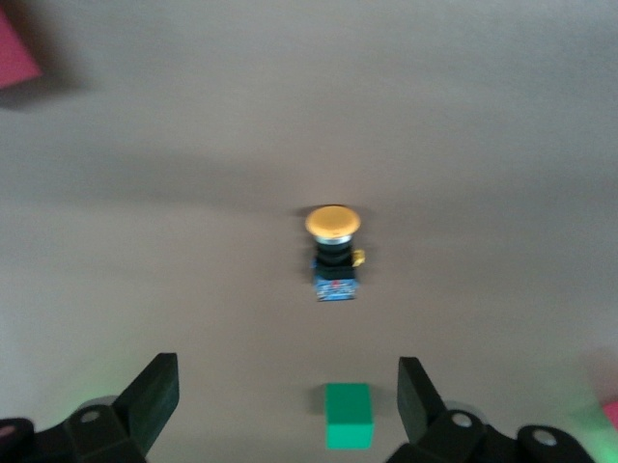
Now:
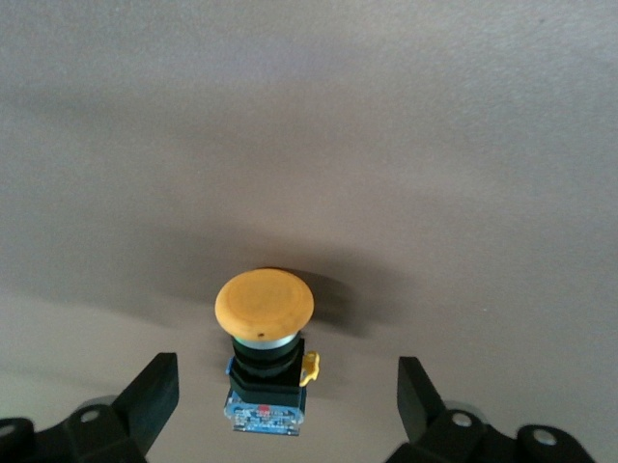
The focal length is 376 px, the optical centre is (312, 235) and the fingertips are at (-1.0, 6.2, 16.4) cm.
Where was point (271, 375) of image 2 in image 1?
[338, 261]
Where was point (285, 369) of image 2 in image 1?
[345, 257]
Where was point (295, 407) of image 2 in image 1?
[353, 279]
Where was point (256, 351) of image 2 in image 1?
[329, 246]
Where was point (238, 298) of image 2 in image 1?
[318, 219]
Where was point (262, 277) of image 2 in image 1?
[331, 209]
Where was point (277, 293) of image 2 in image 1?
[339, 216]
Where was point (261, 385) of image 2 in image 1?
[333, 267]
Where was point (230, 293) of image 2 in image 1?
[314, 217]
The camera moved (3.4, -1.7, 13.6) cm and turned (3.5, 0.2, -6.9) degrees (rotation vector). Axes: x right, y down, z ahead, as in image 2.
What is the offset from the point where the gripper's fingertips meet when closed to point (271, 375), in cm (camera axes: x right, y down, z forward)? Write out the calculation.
Same point in image 1: (338, 261)
Lens distortion: small
With the camera's turn undone = (338, 261) rotated by (-3.5, -0.2, 6.9) degrees = (332, 287)
Disparity in y = 287 − 375 = -88 px
Pixels from centre = 287 − 235 = 52 px
Depth = (focal length × move down − pixels from centre × move ahead) ÷ disparity = (376 × (-1.7) − 52 × 13.6) ÷ (-88) = (-639.2 − 707.2) ÷ (-88) = -1346.4 ÷ (-88) = 15.3 cm
Right of the camera = (x − centre x) × depth ÷ focal length = (271 − 312) × 15.3 ÷ 376 = -1.7 cm
Down from the camera = (y − centre y) × depth ÷ focal length = (375 − 235) × 15.3 ÷ 376 = 5.7 cm
From the fingertips = (right, down, depth) − fingertips = (-1.7, 5.7, 15.3) − (-1.0, 6.2, 16.4) = (-0.7, -0.5, -1.1) cm
Between the fingers? yes
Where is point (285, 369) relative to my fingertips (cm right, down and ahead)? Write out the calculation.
Same point in image 1: (345, 257)
Lens distortion: small
With the camera's turn undone = (345, 257) rotated by (-3.5, -0.2, 6.9) degrees = (340, 284)
Disparity in y = 284 − 369 = -85 px
Pixels from centre = 284 − 235 = 49 px
Depth = (focal length × move down − pixels from centre × move ahead) ÷ disparity = (376 × (-1.7) − 49 × 13.6) ÷ (-85) = (-639.2 − 666.4) ÷ (-85) = -1305.6 ÷ (-85) = 15.4 cm
Right of the camera = (x − centre x) × depth ÷ focal length = (285 − 312) × 15.4 ÷ 376 = -1.1 cm
Down from the camera = (y − centre y) × depth ÷ focal length = (369 − 235) × 15.4 ÷ 376 = 5.5 cm
From the fingertips = (right, down, depth) − fingertips = (-1.1, 5.5, 15.4) − (-1.0, 6.2, 16.4) = (-0.1, -0.7, -1.0) cm
Between the fingers? yes
